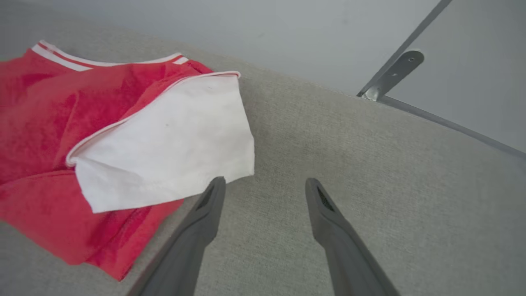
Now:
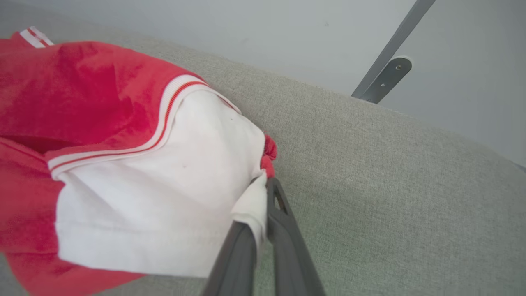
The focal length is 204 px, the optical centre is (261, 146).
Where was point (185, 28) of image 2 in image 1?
[201, 19]
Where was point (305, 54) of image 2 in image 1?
[321, 45]
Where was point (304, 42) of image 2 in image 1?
[321, 35]
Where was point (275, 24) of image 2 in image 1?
[293, 17]
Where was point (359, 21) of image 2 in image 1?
[378, 17]
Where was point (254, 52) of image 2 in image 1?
[270, 43]
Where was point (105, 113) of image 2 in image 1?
hidden
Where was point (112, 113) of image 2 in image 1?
hidden
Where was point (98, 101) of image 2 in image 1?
hidden
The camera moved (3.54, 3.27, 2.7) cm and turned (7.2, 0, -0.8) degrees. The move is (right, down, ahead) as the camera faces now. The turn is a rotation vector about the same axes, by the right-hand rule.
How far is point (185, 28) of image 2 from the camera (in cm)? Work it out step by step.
Match in image 1: (201, 19)
Lens distortion: small
Without the rotation = (201, 19) rotated by (-7.2, 0, 0.8) degrees = (206, 51)
Disparity in y = 51 − 28 = 23 px
Pixels from centre = 51 − 146 = -95 px
Depth = (focal length × move down − pixels from centre × move ahead) ÷ disparity = (204 × 3.27 − (-95) × 2.7) ÷ 23 = (667.08 − (-256.5)) ÷ 23 = 923.58 ÷ 23 = 40.2 cm
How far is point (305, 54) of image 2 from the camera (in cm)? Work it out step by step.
Match in image 1: (321, 45)
Lens distortion: small
Without the rotation = (321, 45) rotated by (-7.2, 0, 0.8) degrees = (319, 76)
Disparity in y = 76 − 54 = 22 px
Pixels from centre = 76 − 146 = -70 px
Depth = (focal length × move down − pixels from centre × move ahead) ÷ disparity = (204 × 3.27 − (-70) × 2.7) ÷ 22 = (667.08 − (-189)) ÷ 22 = 856.08 ÷ 22 = 38.9 cm
